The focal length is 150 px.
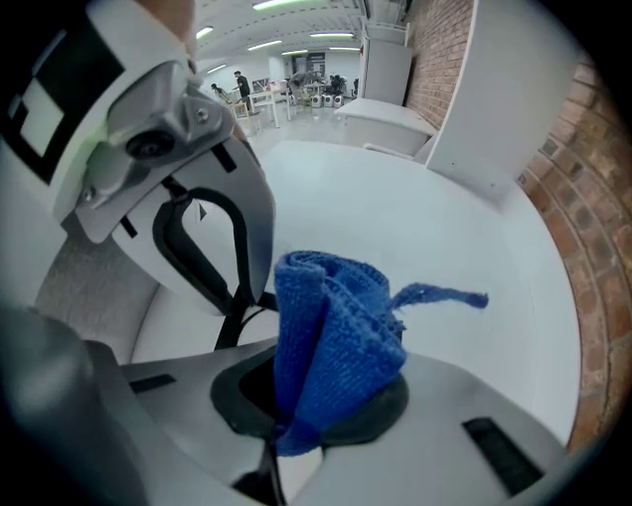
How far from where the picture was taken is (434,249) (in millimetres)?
165

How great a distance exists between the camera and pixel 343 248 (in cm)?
16.6

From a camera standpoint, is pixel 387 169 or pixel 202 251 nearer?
pixel 202 251

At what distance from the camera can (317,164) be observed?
0.263 metres

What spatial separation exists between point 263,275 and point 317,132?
119.62 inches

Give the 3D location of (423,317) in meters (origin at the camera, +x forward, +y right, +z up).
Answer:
(0.124, 0.108, -0.064)

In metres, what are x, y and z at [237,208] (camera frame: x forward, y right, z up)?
(0.079, -0.045, 0.026)

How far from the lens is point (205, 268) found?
93 millimetres

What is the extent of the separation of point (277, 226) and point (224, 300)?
0.363 ft

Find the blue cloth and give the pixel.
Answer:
(331, 336)

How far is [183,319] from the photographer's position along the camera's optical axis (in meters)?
0.124

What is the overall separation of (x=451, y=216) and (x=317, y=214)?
224 mm

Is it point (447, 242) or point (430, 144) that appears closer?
point (447, 242)

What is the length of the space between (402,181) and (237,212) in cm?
27.9

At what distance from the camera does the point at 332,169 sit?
0.252 m

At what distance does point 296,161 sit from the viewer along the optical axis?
271 mm

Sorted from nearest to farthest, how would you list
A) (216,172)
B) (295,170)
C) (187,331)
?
(216,172) → (187,331) → (295,170)

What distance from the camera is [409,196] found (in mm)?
216
